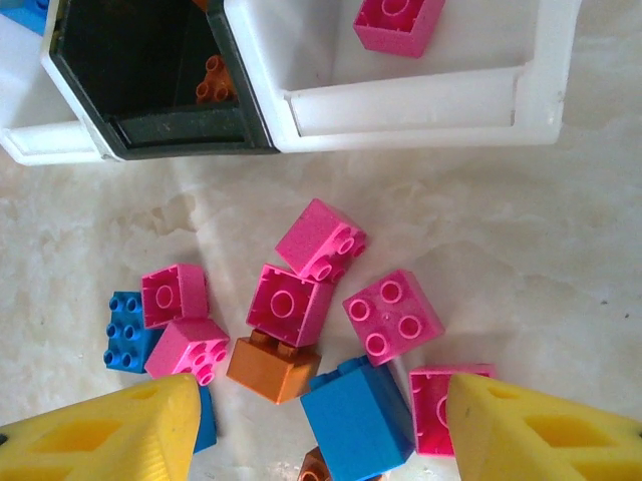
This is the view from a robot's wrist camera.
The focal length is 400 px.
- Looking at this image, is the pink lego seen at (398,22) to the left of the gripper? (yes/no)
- No.
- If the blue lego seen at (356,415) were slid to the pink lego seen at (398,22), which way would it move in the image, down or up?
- Up.
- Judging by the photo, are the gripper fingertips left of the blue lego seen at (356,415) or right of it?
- Left.
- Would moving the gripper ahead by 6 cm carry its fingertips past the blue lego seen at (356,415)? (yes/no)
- Yes.
